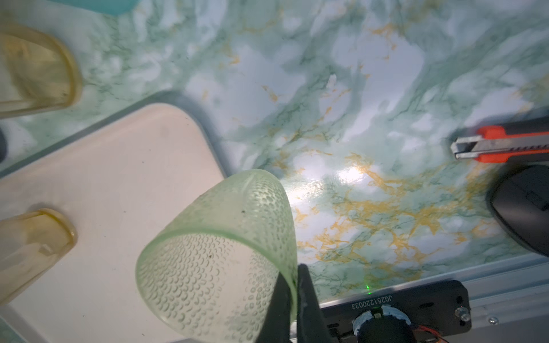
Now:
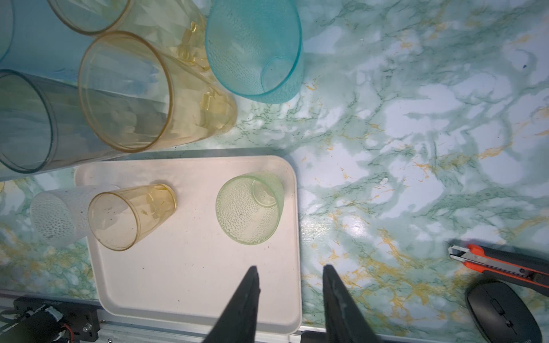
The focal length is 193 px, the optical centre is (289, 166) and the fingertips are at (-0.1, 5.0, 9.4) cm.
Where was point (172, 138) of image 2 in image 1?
out of view
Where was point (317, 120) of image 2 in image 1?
[197, 19]
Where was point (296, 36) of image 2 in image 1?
out of view
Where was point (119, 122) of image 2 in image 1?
out of view
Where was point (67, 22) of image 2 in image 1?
out of view
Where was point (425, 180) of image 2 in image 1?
[393, 53]
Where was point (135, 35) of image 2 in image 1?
out of view
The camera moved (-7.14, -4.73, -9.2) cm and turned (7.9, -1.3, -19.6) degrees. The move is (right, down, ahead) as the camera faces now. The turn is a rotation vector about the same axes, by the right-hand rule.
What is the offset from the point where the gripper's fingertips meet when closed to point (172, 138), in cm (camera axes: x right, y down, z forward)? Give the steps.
Same point in image 1: out of view, so can't triangulate
Depth ≈ 15.9 cm
Right of the camera = (x - centre x) × depth / focal length = (172 - 289) × 15.9 / 193 = -9.6 cm
Down from the camera = (y - centre y) × depth / focal length = (138 - 166) × 15.9 / 193 = -2.3 cm
From the fingertips = (right, down, depth) - fingertips = (-9.6, -2.3, 15.9) - (-0.1, 5.0, 9.4) = (-9.5, -7.3, 6.5) cm
Between the fingers? no
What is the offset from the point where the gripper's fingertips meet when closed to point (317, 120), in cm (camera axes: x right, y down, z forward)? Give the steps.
Same point in image 1: (197, 19)
Lens distortion: small
Corrected for the turn = (197, 19) rotated by (-7.9, 1.3, 19.6) degrees = (255, 39)
Shift in y = 39 - 120 = -81 px
Pixels from centre = 39 - 166 = -127 px
Depth = (focal length × move down - pixels from centre × move ahead) / shift = (193 × (-4.73) - (-127) × (-9.2)) / (-81) = (-912.89 - 1168.4) / (-81) = -2081.29 / (-81) = 25.7 cm
Right of the camera ≈ 3.8 cm
Down from the camera ≈ -5.8 cm
From the fingertips = (right, down, depth) - fingertips = (3.8, -5.8, 25.7) - (-0.1, 5.0, 9.4) = (3.9, -10.8, 16.3) cm
Between the fingers? no
